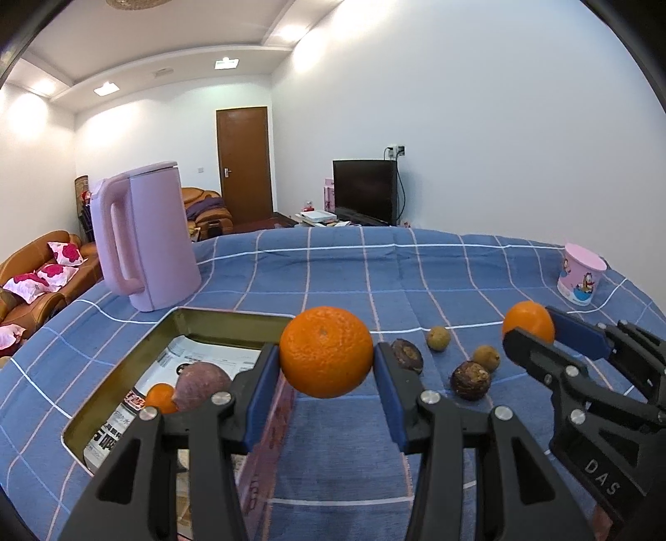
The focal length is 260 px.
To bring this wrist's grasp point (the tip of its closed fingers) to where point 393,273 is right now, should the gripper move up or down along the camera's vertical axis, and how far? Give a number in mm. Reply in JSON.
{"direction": "up", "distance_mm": 52}

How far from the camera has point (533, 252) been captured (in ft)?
1.22

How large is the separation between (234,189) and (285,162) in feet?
3.32

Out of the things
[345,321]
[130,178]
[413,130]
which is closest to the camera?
[345,321]

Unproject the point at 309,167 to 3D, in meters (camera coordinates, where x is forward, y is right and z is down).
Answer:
(2.814, -0.188, -1.393)

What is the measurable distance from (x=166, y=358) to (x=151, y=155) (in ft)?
14.02

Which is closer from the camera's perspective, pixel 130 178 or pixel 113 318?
pixel 130 178

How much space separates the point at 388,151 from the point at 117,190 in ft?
5.74

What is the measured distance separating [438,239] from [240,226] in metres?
3.98

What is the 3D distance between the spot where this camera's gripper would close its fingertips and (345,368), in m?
0.03

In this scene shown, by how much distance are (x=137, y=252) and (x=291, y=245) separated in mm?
247

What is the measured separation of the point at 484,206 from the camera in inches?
43.18

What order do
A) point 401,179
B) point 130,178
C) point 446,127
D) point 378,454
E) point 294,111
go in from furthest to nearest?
point 294,111 > point 401,179 > point 446,127 > point 130,178 > point 378,454

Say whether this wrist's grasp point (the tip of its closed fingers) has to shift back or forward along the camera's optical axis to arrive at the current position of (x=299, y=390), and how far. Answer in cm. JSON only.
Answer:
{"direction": "back", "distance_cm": 1.9}

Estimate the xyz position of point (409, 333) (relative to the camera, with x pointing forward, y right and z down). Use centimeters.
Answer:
(26.9, 9.4, 5.4)

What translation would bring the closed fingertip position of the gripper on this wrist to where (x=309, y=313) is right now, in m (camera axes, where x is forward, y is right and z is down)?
(-0.007, -0.008, -0.021)

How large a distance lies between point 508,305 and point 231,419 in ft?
1.25

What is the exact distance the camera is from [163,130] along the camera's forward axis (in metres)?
2.86

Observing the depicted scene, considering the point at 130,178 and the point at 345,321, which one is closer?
the point at 345,321

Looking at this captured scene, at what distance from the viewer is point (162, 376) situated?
0.20 metres

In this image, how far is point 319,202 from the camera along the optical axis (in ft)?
9.17

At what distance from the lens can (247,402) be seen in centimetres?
7.5

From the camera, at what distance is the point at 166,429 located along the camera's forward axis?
0.06 metres

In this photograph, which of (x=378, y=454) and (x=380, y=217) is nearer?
(x=378, y=454)

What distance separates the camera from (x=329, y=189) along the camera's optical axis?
7.482 ft

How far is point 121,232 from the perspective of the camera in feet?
0.86

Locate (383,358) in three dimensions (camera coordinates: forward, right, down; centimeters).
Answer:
(10.4, 2.5, 3.1)
